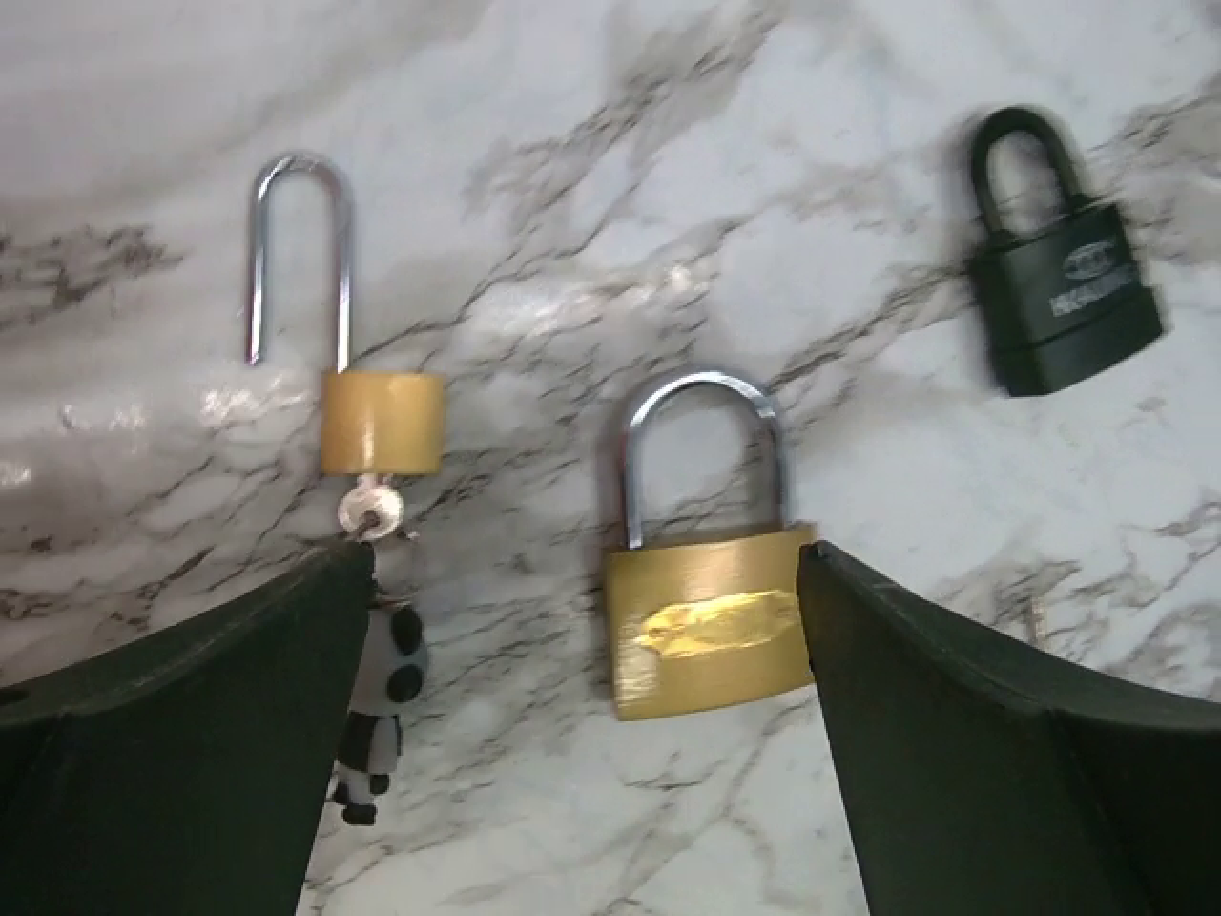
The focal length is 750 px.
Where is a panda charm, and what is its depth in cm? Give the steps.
Location: (392, 672)
Edges: (356, 823), (407, 601)
Size in the image = √((407 - 356)² + (823 - 601)²) = 228 px
True size ≈ 6.0 cm
Depth = focal length · true size / size in the image = 750 · 6.0 / 228 = 19.7 cm
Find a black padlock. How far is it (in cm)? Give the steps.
Location: (1065, 300)
Edges: (986, 118), (1091, 374)
Size in the image = √((1091 - 986)² + (374 - 118)²) = 277 px
True size ≈ 8.9 cm
Depth = focal length · true size / size in the image = 750 · 8.9 / 277 = 24.1 cm
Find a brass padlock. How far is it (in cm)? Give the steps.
Location: (701, 609)
Edges: (709, 369), (709, 708)
Size in the image = 708 - 369 = 339 px
True size ≈ 10.1 cm
Depth = focal length · true size / size in the image = 750 · 10.1 / 339 = 22.3 cm
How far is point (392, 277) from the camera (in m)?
0.202
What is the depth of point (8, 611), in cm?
18.2
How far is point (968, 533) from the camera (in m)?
0.261
